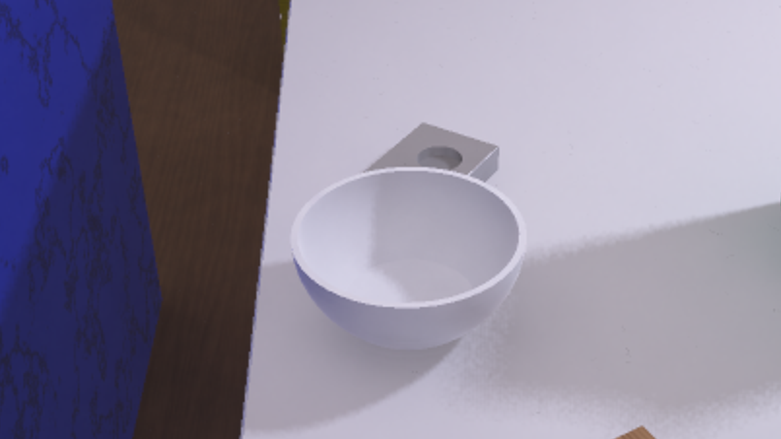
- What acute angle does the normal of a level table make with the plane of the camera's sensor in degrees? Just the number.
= 36
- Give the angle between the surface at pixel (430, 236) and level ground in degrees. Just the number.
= 54
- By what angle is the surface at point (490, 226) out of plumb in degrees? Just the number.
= 20
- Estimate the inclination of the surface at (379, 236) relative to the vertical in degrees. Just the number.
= 35
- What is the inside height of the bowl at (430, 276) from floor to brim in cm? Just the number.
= 5.7
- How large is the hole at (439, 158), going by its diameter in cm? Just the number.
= 3.5
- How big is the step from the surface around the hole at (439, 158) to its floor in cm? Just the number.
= 0.9
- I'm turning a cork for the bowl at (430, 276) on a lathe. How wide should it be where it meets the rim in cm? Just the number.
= 14.2
